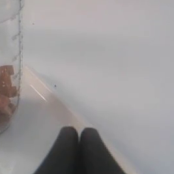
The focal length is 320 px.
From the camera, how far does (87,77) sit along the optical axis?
42.0cm

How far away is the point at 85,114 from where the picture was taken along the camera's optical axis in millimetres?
363

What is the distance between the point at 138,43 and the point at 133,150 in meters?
0.23

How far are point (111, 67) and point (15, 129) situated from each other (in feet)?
0.56

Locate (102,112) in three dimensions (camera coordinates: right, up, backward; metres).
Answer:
(0.018, -0.030, -0.368)

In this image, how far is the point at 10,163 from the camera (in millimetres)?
299

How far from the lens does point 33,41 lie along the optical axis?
481mm

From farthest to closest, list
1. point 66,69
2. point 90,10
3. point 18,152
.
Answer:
point 90,10
point 66,69
point 18,152

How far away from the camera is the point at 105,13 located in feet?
1.92

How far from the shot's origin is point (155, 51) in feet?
1.62

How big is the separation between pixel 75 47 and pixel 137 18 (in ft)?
0.54

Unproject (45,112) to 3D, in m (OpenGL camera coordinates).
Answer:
(-0.047, -0.028, -0.359)

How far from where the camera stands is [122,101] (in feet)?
1.28

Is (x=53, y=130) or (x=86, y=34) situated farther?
(x=86, y=34)

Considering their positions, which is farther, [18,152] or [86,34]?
[86,34]

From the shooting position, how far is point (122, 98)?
0.39 meters

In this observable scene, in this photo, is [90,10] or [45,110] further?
[90,10]

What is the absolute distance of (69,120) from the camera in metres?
0.35

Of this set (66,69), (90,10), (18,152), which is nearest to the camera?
(18,152)

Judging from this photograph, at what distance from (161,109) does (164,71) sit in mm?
85

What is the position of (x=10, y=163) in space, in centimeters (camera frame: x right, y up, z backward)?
(-7.1, -7.1, -29.9)

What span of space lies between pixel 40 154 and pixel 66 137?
0.693 feet

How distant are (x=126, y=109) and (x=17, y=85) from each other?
0.444 ft
